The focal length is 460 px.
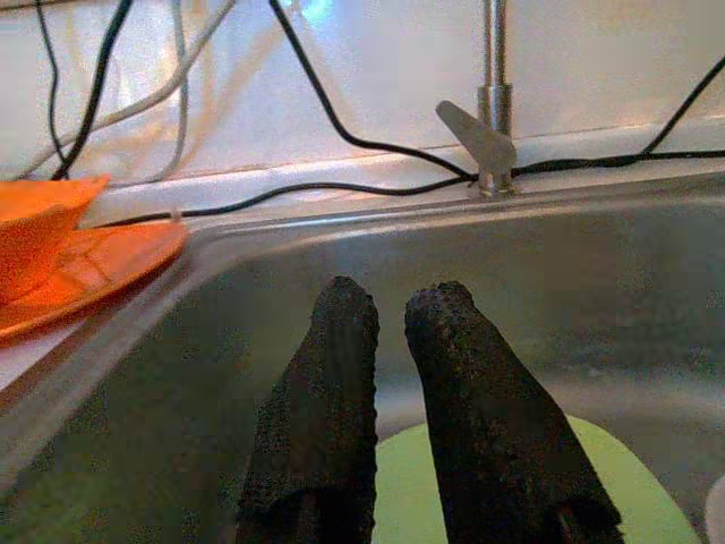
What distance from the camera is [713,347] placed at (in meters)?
0.355

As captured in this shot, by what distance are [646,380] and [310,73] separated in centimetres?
36.5

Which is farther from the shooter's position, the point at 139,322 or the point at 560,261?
the point at 560,261

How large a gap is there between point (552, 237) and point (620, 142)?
144 mm

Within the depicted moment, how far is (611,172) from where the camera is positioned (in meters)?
0.411

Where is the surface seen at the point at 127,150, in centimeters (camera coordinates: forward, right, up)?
(43.2, -22.2, 11.0)

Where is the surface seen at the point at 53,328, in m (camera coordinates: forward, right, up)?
(0.266, -0.181, -0.037)

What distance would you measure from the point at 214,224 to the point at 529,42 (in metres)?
0.324

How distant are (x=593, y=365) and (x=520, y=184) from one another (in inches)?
6.66

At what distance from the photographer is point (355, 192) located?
0.428 m

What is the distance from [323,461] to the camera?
0.056 metres

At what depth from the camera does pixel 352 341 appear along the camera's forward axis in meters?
0.078

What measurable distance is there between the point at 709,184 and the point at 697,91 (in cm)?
8.6

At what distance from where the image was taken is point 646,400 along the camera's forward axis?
36.5 centimetres

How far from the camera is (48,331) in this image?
0.863ft

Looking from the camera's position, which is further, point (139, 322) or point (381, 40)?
point (381, 40)

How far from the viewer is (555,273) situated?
0.364 meters

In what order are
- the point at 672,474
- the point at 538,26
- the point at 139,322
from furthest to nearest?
the point at 538,26
the point at 672,474
the point at 139,322

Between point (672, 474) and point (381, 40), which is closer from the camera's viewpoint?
point (672, 474)

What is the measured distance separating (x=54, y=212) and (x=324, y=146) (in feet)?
0.778

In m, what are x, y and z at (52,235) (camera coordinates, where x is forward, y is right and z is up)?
(0.282, -0.192, 0.019)

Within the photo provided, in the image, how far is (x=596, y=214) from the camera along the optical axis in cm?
34.9

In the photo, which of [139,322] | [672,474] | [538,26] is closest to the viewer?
[139,322]
